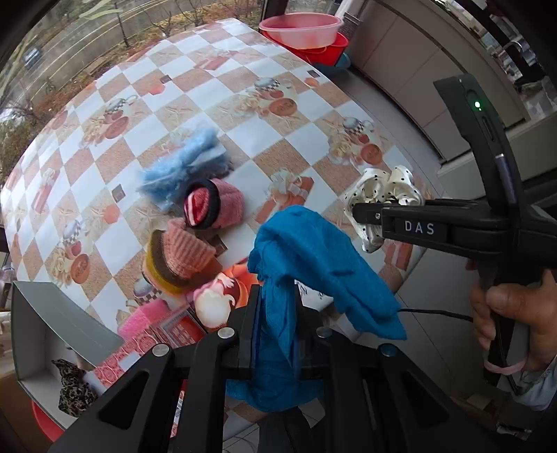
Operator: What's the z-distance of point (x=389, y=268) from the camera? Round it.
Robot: approximately 12 inches
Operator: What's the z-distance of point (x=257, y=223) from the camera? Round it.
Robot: approximately 11 inches
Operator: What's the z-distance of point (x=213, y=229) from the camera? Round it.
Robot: approximately 11 inches
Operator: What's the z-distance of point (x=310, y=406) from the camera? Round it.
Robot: approximately 30 inches
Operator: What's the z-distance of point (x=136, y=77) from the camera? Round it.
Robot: approximately 11 inches
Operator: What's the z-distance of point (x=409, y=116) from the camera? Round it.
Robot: approximately 42 inches
